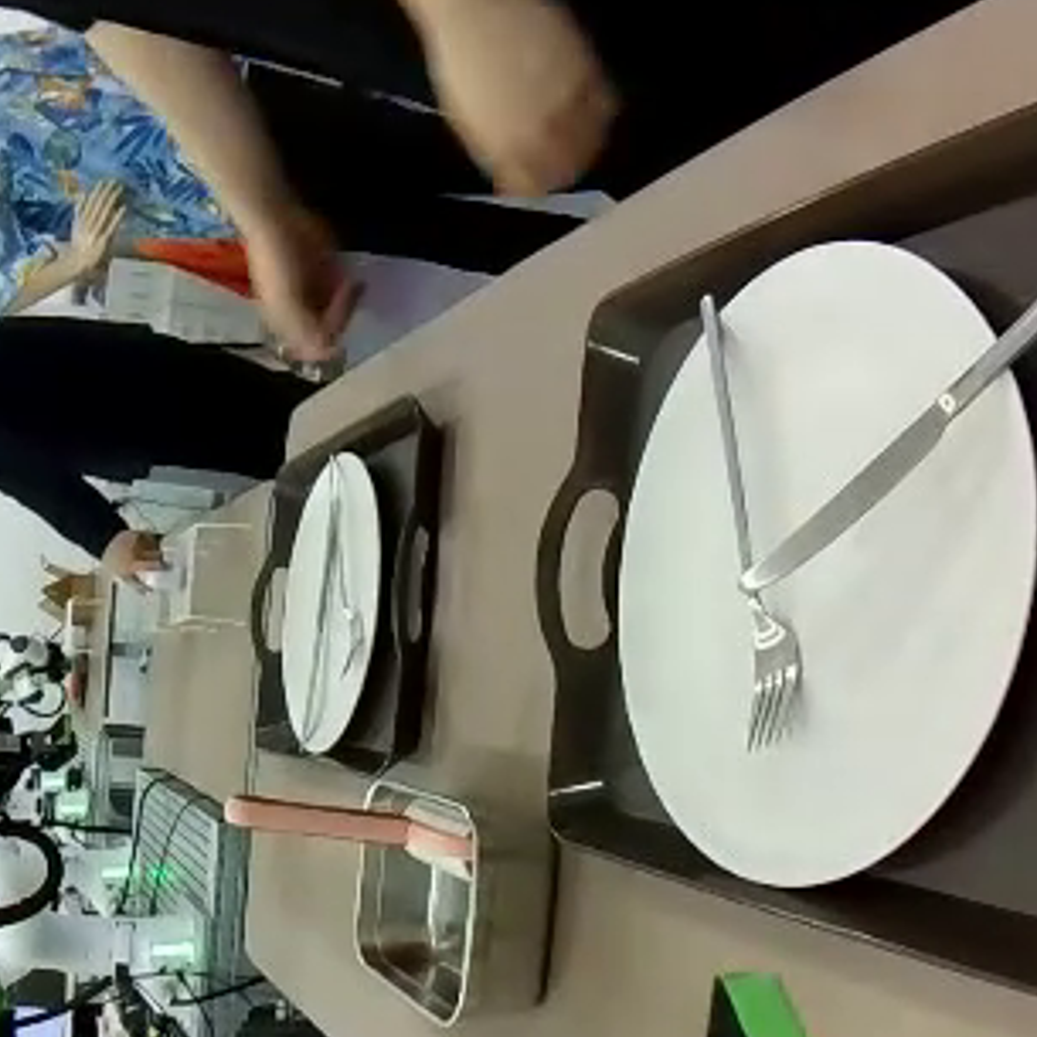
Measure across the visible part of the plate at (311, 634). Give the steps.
Actual span ~ 26.3 cm
Opposite edges: (316, 749), (346, 455)
Apparent span = sqrt((346 - 316)**2 + (749 - 455)**2) = 296 px
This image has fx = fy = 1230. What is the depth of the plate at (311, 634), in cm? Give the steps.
Distance from the camera = focal length * actual span / apparent span = 1230 * 26.3 / 296 = 109.3 cm
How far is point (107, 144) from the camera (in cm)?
189.4
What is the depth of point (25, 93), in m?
1.843
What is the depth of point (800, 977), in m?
0.485
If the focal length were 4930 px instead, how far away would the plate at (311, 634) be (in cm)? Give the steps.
Distance from the camera = focal length * actual span / apparent span = 4930 * 26.3 / 296 = 438.0 cm
